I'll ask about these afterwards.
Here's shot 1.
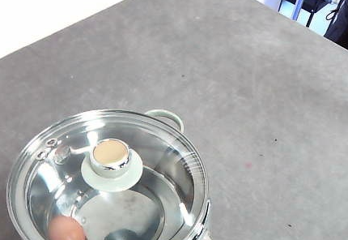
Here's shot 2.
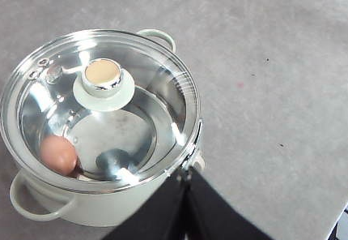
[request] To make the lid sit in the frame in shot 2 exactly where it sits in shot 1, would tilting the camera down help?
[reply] no
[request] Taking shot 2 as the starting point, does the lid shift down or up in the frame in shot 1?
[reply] down
